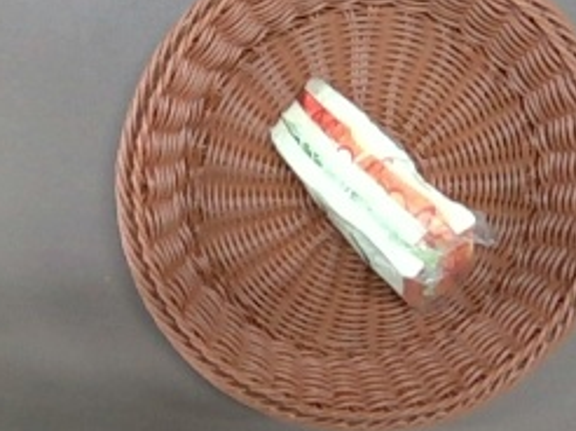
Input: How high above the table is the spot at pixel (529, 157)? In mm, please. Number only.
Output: 15
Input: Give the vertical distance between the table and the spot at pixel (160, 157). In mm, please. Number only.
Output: 28
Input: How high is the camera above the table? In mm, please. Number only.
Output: 584
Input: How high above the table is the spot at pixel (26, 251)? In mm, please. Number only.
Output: 0
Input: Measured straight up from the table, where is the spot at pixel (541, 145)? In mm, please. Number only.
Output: 20
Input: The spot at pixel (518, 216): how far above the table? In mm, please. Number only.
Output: 15
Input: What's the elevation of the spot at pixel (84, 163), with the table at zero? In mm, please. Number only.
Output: 0
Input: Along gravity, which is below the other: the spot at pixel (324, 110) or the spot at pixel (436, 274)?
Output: spot at pixel (324, 110)
